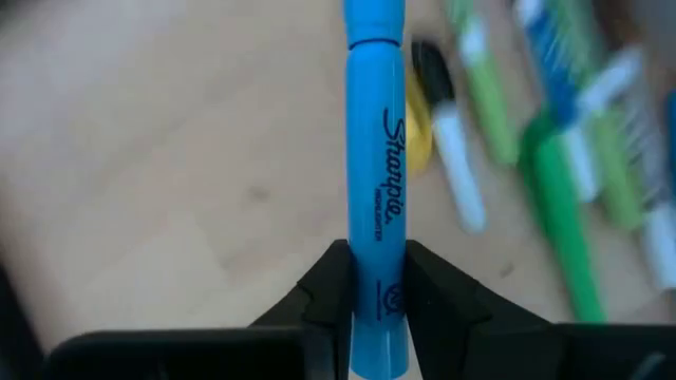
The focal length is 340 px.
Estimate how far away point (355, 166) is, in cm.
8.9
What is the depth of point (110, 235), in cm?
17.6
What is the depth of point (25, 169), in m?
0.186
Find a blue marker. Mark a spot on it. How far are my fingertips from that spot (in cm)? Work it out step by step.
Where the fingertips would meet: at (372, 253), depth ~ 11.0 cm
Blue marker: at (376, 158), depth ~ 8.6 cm
Ahead = object depth - fingertip depth = 8.6 - 11.0 = -2.4 cm
Right of the fingertips ~ -0.1 cm
Down from the fingertips ~ -2.8 cm
Total distance = sqrt(ahead**2 + right**2 + down**2) = sqrt((-2.4)**2 + (-0.1)**2 + (-2.8)**2) = 3.7 cm
